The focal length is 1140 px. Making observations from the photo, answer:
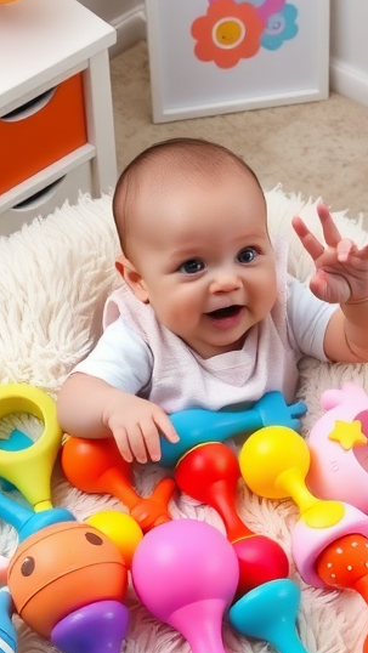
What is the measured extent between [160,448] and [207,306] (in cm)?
15

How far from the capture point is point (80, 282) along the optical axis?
1.28 m

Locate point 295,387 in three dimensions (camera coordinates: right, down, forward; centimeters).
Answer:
(12, 7, 126)

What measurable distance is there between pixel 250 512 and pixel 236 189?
0.32 metres

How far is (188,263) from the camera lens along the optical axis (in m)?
1.12

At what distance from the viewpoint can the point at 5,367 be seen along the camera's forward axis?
3.93 feet

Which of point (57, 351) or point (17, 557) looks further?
point (57, 351)

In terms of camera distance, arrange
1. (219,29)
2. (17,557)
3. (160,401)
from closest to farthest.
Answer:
1. (17,557)
2. (160,401)
3. (219,29)

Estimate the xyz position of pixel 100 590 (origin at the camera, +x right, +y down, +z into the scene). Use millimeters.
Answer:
(-73, 228, 970)

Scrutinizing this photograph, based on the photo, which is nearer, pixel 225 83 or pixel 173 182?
pixel 173 182

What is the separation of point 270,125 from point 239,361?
2.72 feet

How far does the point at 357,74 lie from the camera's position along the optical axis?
1928mm

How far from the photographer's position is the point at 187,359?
3.86 ft

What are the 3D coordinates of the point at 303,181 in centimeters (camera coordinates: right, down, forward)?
(19, -23, 183)

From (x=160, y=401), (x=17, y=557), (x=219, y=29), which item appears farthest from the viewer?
(x=219, y=29)

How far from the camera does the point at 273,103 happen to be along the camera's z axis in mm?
1949

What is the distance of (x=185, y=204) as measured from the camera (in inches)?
42.8

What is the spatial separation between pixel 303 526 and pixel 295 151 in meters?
0.97

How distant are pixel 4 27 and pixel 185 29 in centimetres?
46

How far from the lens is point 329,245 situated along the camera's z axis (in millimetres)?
1070

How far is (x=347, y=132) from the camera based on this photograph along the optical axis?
1.90 m

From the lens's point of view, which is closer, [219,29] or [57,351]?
[57,351]

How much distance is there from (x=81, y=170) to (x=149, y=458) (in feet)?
2.06
